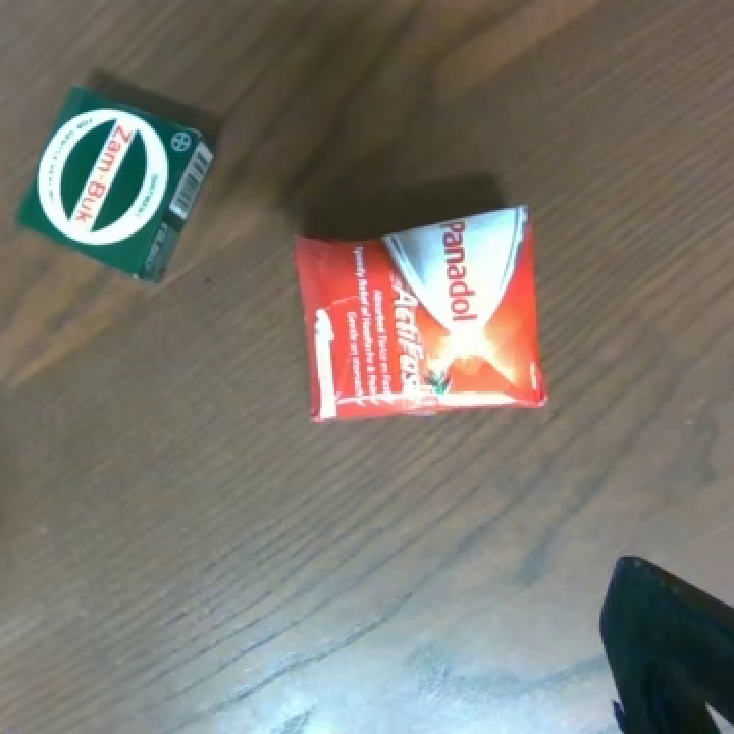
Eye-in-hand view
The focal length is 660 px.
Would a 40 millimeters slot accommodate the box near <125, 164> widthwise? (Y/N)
N.

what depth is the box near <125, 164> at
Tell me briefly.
The estimated depth of the box near <125, 164> from the camera is 265 millimeters.

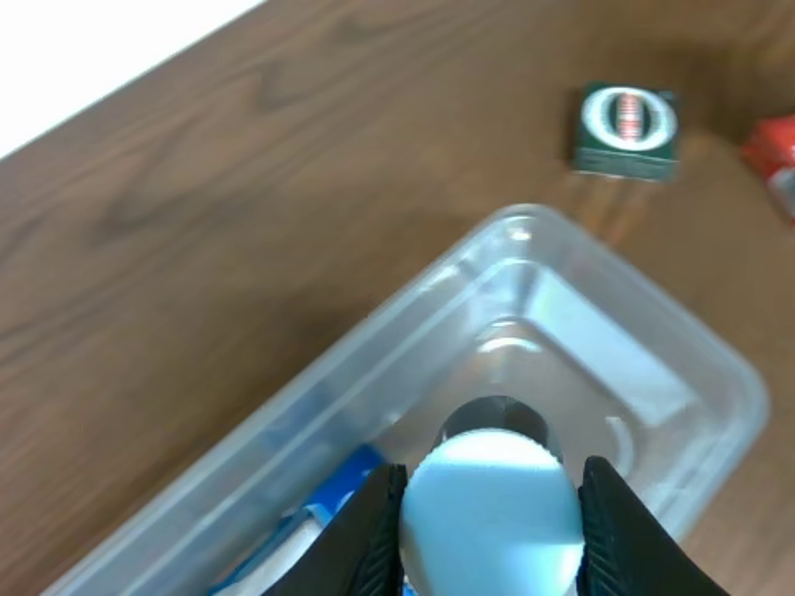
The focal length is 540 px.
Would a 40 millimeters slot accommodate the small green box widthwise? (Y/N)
N.

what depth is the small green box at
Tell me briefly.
The estimated depth of the small green box from the camera is 351 millimeters.

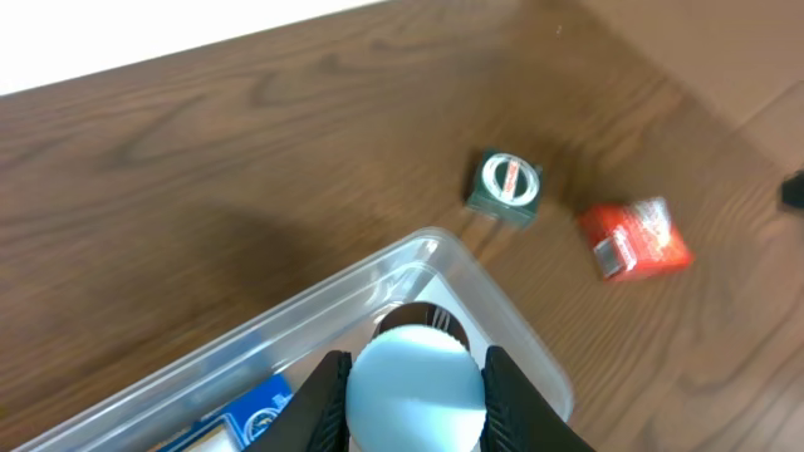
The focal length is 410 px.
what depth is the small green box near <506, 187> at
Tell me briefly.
The estimated depth of the small green box near <506, 187> from the camera is 380 millimeters.

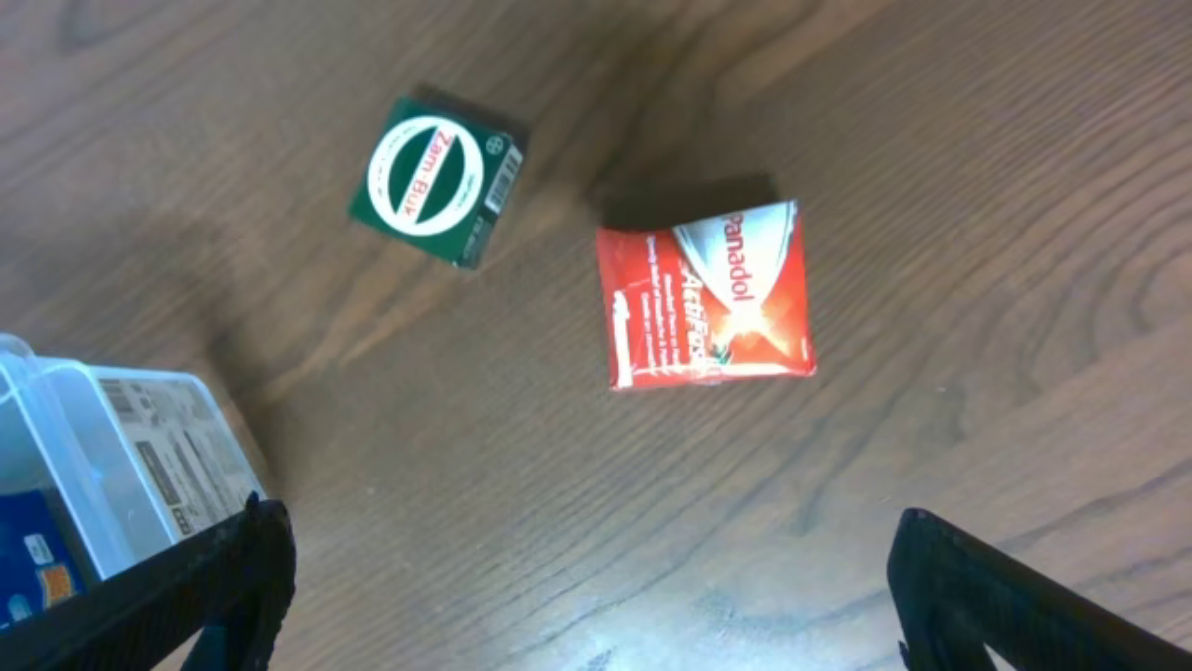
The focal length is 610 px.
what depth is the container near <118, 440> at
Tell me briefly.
The estimated depth of the container near <118, 440> from the camera is 239 millimeters.

